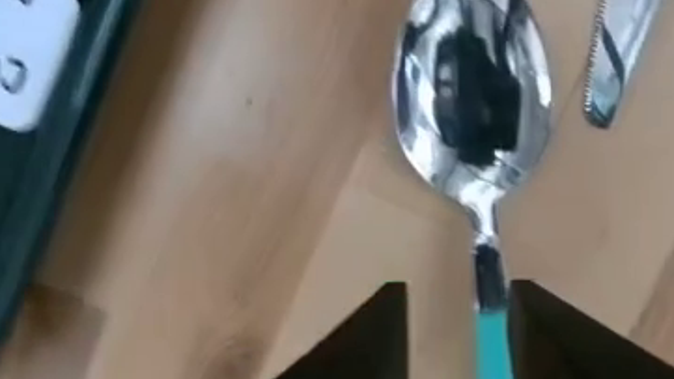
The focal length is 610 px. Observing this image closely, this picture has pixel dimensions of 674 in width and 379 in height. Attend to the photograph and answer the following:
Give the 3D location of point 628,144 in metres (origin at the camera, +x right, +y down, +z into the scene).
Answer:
(0.079, -0.012, 0.157)

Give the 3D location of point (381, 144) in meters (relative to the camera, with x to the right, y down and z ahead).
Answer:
(0.013, -0.012, 0.164)

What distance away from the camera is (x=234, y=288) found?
0.172 m

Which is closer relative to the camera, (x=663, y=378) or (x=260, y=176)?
(x=663, y=378)

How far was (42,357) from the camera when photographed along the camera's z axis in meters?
0.180

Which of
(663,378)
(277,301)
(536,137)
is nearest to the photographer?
(663,378)

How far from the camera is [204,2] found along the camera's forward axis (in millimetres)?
166

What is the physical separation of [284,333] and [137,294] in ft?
0.139

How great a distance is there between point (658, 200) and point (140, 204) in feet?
0.467

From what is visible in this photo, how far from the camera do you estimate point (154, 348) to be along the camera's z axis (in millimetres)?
177

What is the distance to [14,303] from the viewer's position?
16.1cm

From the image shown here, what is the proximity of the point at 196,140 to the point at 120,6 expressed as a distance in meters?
0.039

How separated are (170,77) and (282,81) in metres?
0.030

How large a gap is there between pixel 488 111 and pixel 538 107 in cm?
1.3

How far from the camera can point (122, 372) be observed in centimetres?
17.8

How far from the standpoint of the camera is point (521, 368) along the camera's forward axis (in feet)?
0.302

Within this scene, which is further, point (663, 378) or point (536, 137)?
point (536, 137)

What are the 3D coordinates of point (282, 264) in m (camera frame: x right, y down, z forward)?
(-0.014, 0.021, 0.170)

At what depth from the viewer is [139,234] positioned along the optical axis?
6.84 inches

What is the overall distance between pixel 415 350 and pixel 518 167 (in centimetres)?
5.9

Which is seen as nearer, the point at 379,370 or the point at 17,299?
the point at 379,370

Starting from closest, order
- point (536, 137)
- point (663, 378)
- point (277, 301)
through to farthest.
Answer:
point (663, 378) < point (536, 137) < point (277, 301)

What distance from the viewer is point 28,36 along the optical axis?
0.154m
